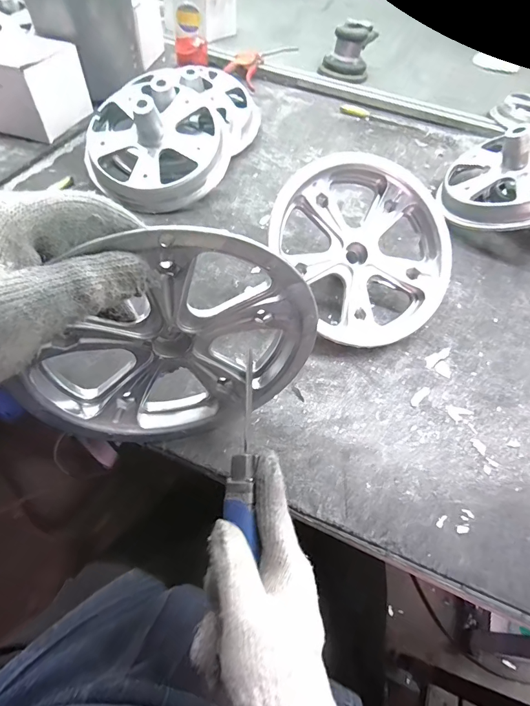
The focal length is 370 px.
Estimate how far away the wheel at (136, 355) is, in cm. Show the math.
Edges: (5, 382), (290, 382)
Real size ≈ 21.5 cm
Size in pixels = 290 − 5 = 285 px
Distance = focal length × real size / size in pixels = 370 × 21.5 / 285 = 27.9 cm
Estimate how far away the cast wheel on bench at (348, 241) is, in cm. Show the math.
Edges: (359, 151), (359, 347)
Real size ≈ 23.2 cm
Size in pixels = 347 − 151 = 196 px
Distance = focal length × real size / size in pixels = 370 × 23.2 / 196 = 43.8 cm
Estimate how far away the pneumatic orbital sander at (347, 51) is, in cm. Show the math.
Edges: (357, 20), (341, 80)
Real size ≈ 14.0 cm
Size in pixels = √((357 − 341)² + (80 − 20)²) = 62 px
Distance = focal length × real size / size in pixels = 370 × 14.0 / 62 = 83.5 cm
